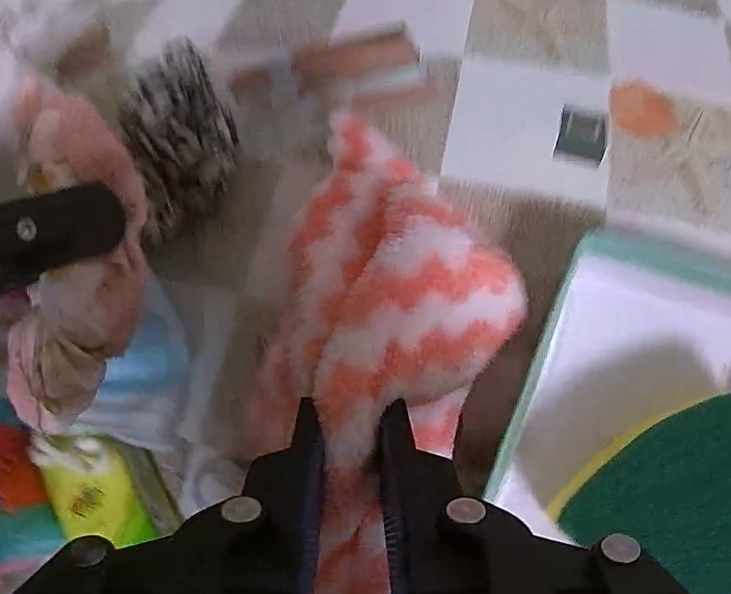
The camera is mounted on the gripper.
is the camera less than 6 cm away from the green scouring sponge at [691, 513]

no

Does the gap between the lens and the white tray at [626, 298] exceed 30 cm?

no

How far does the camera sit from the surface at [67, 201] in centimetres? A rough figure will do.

~10 cm

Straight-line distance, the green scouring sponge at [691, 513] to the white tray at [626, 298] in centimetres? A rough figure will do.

~8 cm

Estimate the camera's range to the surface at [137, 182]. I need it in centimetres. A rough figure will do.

~13 cm

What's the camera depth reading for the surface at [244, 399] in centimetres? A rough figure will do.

~18 cm

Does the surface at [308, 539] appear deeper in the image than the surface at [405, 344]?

no

